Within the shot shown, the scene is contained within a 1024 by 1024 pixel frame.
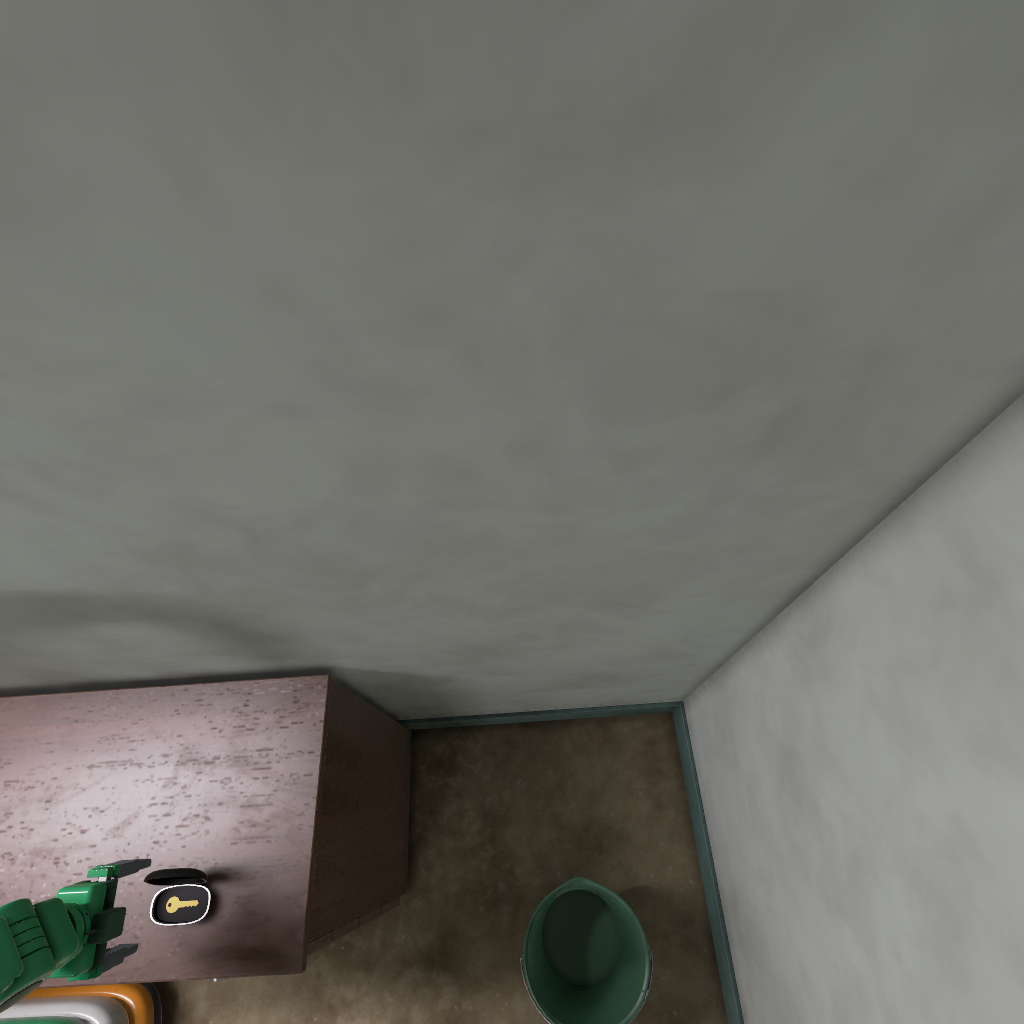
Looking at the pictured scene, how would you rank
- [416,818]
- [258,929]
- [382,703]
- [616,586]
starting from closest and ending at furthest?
[616,586] < [258,929] < [382,703] < [416,818]

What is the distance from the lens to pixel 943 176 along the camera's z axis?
0.297m

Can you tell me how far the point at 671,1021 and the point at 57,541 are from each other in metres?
1.705

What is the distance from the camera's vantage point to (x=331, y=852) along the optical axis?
1.060 m

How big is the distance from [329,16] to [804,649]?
0.925m

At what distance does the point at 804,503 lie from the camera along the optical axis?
2.006 ft

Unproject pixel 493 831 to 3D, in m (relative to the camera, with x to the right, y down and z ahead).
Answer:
(-0.052, 0.905, 1.631)

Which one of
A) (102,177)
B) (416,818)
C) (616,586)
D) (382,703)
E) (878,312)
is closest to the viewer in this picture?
(102,177)

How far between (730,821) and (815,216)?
4.440 feet

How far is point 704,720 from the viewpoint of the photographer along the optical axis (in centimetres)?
145.1

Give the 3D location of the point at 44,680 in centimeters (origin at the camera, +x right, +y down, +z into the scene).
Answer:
(-87.2, 31.4, 107.3)

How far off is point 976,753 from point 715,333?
48.6cm

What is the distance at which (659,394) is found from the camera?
1.441 ft

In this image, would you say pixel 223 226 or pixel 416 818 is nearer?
pixel 223 226

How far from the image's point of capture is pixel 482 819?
164.7cm

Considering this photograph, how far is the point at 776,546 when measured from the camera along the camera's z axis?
708 millimetres

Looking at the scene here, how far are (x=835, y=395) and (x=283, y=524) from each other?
1.697ft

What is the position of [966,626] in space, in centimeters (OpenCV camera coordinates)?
(42.9, 10.8, 54.4)

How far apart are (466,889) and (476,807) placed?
7.87 inches

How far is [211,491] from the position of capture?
526 millimetres

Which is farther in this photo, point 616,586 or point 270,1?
point 616,586

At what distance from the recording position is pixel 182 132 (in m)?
0.259

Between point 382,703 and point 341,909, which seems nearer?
point 341,909
